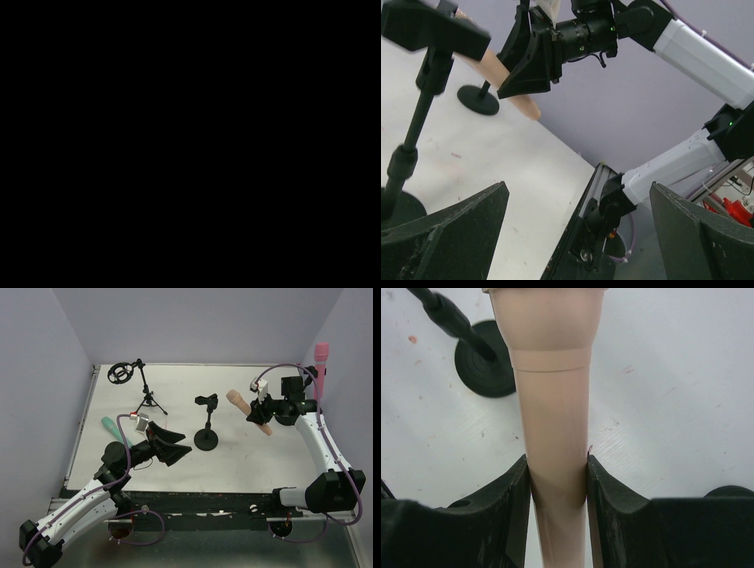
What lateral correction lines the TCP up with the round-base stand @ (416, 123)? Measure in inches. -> 6.6 left
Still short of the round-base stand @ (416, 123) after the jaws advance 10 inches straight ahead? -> No
